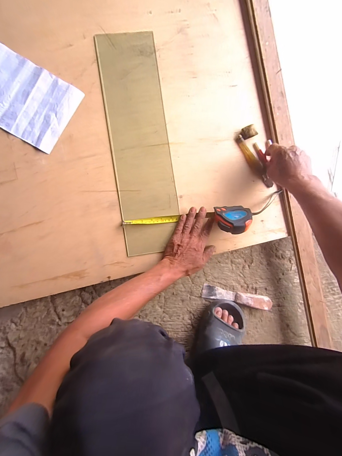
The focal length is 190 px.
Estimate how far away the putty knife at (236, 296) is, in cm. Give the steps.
Edge pixels: (201, 290), (272, 305)
Actual size across the line of sight ≈ 21.1 cm
Size in pixels = √((272 − 201)² + (305 − 290)²) = 73 px
Depth = focal length × actual size ÷ size in pixels = 190 × 21.1 ÷ 73 = 54.9 cm
